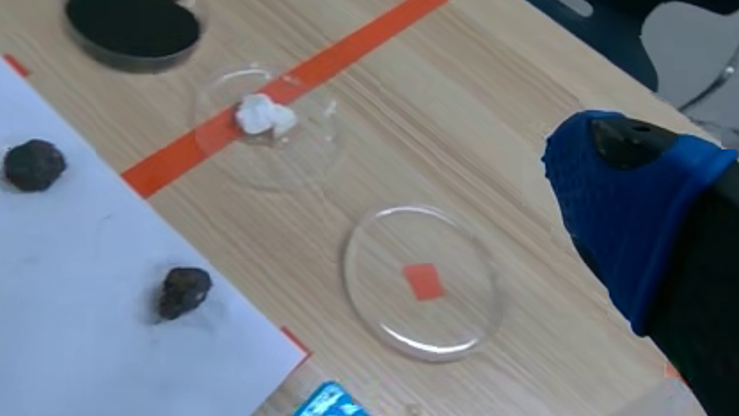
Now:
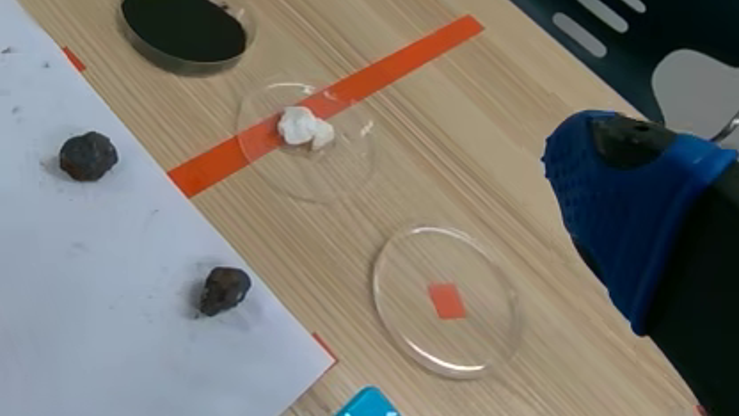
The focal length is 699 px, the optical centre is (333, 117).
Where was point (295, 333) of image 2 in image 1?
[263, 329]
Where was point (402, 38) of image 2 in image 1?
[365, 14]
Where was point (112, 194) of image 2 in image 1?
[63, 201]
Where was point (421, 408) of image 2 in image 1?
[401, 394]
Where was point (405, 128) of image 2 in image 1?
[373, 106]
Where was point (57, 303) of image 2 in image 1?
[8, 320]
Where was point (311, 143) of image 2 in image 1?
[272, 130]
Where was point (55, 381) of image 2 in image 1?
[9, 402]
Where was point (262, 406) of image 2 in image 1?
[230, 408]
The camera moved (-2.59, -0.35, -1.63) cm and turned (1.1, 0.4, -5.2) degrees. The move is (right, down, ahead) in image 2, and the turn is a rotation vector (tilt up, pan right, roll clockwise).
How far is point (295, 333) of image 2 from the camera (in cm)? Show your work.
Same point in image 1: (263, 329)
Lens distortion: small
Without the rotation = (263, 329) rotated by (-1.1, -0.4, 5.2) degrees = (238, 336)
Disparity in x = 238 - 295 = -57 px
Pixels from centre = 238 - 333 = -95 px
Depth = (focal length * move right - pixels from centre * move ahead) / disparity = (699 * (-2.59) - (-95) * (-1.63)) / (-57) = (-1810.41 - 154.85) / (-57) = -1965.26 / (-57) = 34.5 cm
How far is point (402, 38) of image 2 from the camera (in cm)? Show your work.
Same point in image 1: (365, 14)
Lens distortion: small
Without the rotation = (365, 14) rotated by (-1.1, -0.4, 5.2) degrees = (369, 31)
Disparity in x = 369 - 402 = -33 px
Pixels from centre = 369 - 333 = 36 px
Depth = (focal length * move right - pixels from centre * move ahead) / disparity = (699 * (-2.59) - 36 * (-1.63)) / (-33) = (-1810.41 - (-58.68)) / (-33) = -1751.73 / (-33) = 53.1 cm
